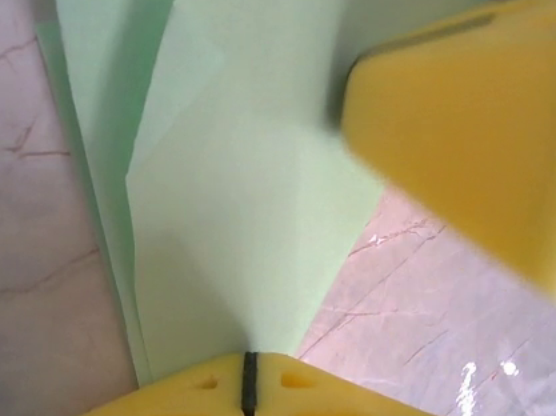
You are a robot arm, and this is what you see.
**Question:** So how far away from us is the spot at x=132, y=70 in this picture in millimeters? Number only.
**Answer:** 61

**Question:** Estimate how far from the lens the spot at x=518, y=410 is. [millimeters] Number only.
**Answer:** 216

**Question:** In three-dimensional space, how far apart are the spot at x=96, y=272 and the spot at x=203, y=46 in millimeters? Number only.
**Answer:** 33

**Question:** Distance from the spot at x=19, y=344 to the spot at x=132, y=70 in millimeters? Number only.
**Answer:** 37

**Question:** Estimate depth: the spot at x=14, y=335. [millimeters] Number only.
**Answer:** 64

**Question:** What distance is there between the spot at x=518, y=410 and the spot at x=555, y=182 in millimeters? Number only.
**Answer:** 185

